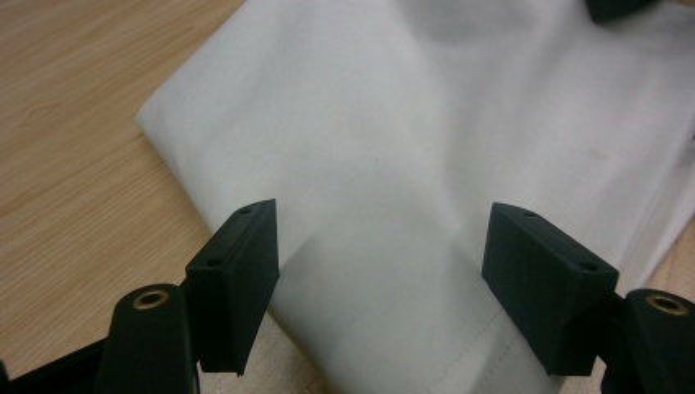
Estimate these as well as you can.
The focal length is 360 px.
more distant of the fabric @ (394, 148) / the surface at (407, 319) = the fabric @ (394, 148)
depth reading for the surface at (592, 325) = 0.064 m
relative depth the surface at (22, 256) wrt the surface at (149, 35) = -0.091 m
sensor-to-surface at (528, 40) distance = 0.151 m
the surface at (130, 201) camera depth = 0.153 m
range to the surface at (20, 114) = 0.197 m
